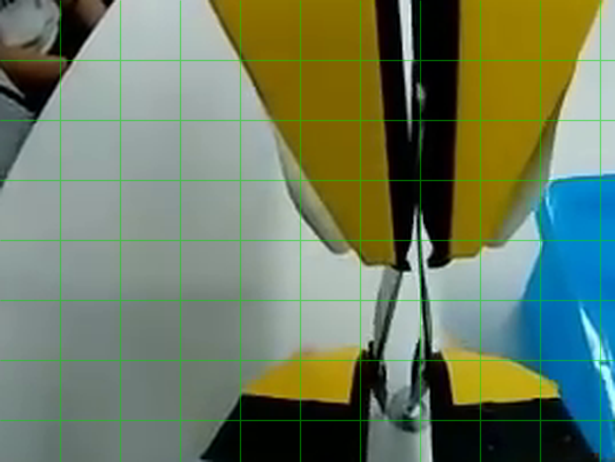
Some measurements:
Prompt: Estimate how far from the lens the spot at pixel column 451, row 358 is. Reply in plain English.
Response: Somewhere near 3.9 inches.

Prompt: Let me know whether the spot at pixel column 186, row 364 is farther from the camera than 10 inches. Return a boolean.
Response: False

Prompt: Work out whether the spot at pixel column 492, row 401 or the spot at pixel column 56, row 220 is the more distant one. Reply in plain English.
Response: I'd go with the spot at pixel column 56, row 220.

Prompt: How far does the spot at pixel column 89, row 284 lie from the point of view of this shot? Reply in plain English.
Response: Estimated at 7.2 inches.

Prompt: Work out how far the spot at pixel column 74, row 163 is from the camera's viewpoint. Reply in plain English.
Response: Its depth is about 8.9 inches.

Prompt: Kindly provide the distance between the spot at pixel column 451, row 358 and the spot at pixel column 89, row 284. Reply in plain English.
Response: About 5.7 inches.

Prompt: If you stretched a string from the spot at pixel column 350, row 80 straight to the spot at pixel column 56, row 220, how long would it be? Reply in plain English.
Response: Roughly 8.0 inches.

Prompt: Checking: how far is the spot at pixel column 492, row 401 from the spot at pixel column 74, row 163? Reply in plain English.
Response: approx 8.7 inches

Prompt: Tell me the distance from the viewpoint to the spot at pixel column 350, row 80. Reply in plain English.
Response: Around 1.8 inches.

